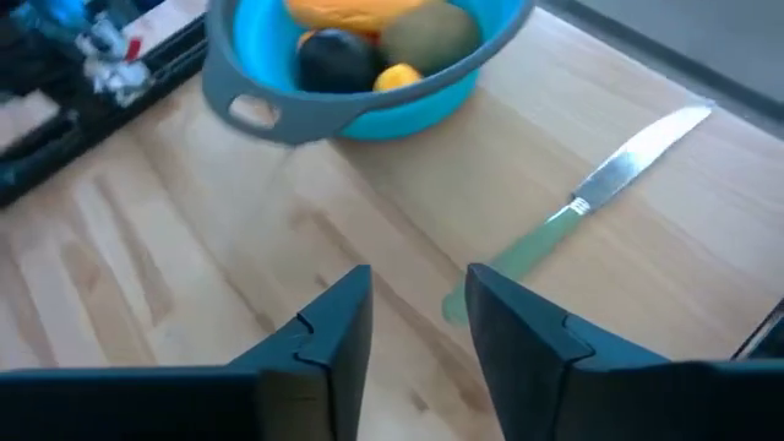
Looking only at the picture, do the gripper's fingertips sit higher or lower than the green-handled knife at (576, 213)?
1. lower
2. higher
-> 1
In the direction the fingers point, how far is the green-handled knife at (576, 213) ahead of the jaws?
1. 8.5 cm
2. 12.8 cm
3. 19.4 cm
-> 2
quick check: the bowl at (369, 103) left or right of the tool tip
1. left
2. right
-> 1
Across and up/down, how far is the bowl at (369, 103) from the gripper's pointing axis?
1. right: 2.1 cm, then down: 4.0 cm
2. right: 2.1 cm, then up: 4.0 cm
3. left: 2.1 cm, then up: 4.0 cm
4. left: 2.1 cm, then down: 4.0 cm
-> 3
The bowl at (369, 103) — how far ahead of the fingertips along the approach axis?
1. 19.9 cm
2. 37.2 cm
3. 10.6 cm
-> 3
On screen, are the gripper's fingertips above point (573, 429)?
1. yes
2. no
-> 1
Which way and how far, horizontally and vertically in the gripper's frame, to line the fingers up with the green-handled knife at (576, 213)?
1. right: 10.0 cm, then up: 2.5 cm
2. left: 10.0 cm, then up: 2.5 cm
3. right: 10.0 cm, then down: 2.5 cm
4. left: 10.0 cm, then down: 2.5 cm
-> 3
